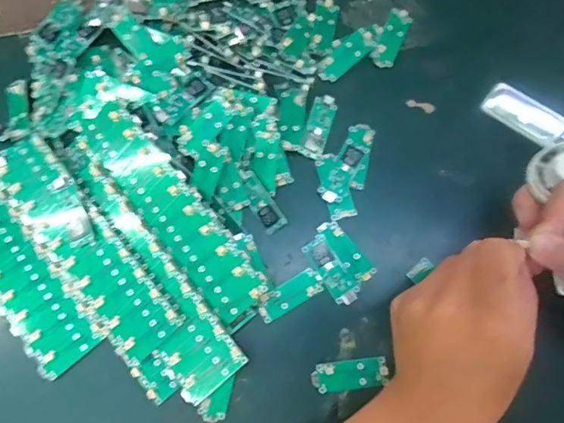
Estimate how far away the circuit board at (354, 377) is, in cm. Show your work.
Edges: (311, 380), (388, 369)
True size: about 5.4 cm
Size in the image = sqrt((388 - 311)^2 + (380 - 369)^2) = 78 px
Focal length: about 470 px
Distance = focal length * true size / size in the image = 470 * 5.4 / 78 = 32.5 cm
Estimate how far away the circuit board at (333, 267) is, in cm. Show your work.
Edges: (309, 242), (354, 301)
True size: about 5.4 cm
Size in the image = sqrt((354 - 309)^2 + (301 - 242)^2) = 74 px
Distance = focal length * true size / size in the image = 470 * 5.4 / 74 = 34.3 cm
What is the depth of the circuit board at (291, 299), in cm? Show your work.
Edges: (259, 313), (320, 276)
True size: about 5.2 cm
Size in the image = sqrt((320 - 259)^2 + (313 - 276)^2) = 71 px
Distance = focal length * true size / size in the image = 470 * 5.2 / 71 = 34.4 cm
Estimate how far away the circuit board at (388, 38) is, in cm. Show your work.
Edges: (405, 10), (377, 67)
True size: about 5.2 cm
Size in the image = sqrt((405 - 377)^2 + (67 - 10)^2) = 64 px
Distance = focal length * true size / size in the image = 470 * 5.2 / 64 = 38.2 cm
